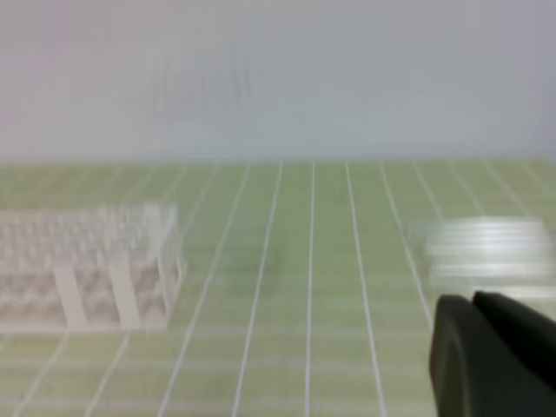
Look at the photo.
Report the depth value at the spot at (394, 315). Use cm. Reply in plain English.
Along the camera's viewing axis, the spot at (394, 315) is 41.9 centimeters out.
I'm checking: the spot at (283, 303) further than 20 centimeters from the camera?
Yes.
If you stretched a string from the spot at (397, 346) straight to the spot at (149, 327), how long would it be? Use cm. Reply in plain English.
From the spot at (397, 346) to the spot at (149, 327) it is 18.9 centimeters.
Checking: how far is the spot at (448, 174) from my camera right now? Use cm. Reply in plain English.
From the lens, the spot at (448, 174) is about 68.7 centimeters away.
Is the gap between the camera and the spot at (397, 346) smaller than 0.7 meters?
Yes.
